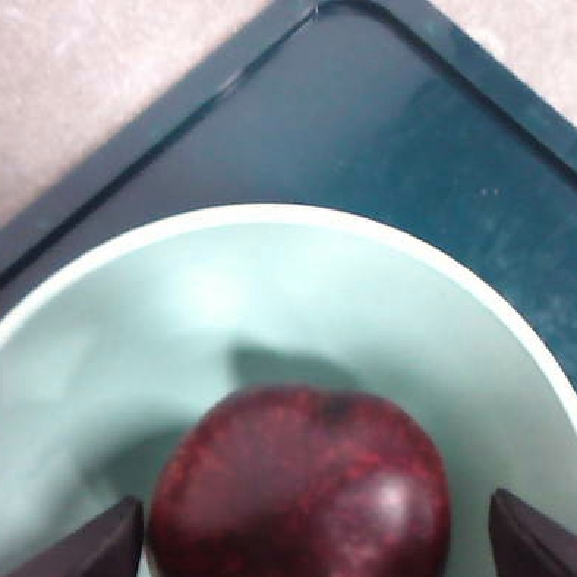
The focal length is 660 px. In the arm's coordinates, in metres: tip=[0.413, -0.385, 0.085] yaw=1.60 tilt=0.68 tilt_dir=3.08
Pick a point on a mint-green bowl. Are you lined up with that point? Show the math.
Mint-green bowl: pixel (205, 303)
Spot straight below the gripper: (323, 512)
Error right in the picture ≈ -0.025 m
Error up in the picture ≈ 0.047 m
Picture right, in the arm's axes = (cos(yaw), sin(yaw)) = (cos(1.60), sin(1.60)) = (-0.029, 1.000)
Picture up, in the arm's axes = (-sin(yaw), cos(yaw)) = (-1.000, -0.029)
Move = error right * picture right + error up * picture up = -0.025 * (-0.029, 1.000) + 0.047 * (-1.000, -0.029) = (-0.046, -0.026) m
Target = tip + move = (0.413, -0.385) + (-0.046, -0.026) = (0.367, -0.411) m
Distance to move = sqrt((-0.046)^2 + (-0.026)^2) = 0.053 m
Lined up (within 0.02 m)? 0.053 >= 0.02, so no
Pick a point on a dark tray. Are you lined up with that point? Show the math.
Dark tray: pixel (363, 109)
Spot straight below the gripper: (323, 512)
Error right in the picture ≈ 0.017 m
Error up in the picture ≈ 0.123 m
Picture right, in the arm's axes = (cos(yaw), sin(yaw)) = (cos(1.60), sin(1.60)) = (-0.029, 1.000)
Picture up, in the arm's axes = (-sin(yaw), cos(yaw)) = (-1.000, -0.029)
Move = error right * picture right + error up * picture up = 0.017 * (-0.029, 1.000) + 0.123 * (-1.000, -0.029) = (-0.123, 0.013) m
Target = tip + move = (0.413, -0.385) + (-0.123, 0.013) = (0.290, -0.372) m
Distance to move = sqrt((-0.123)^2 + 0.013^2) = 0.124 m
Lined up (within 0.02 m)? 0.124 >= 0.02, so no
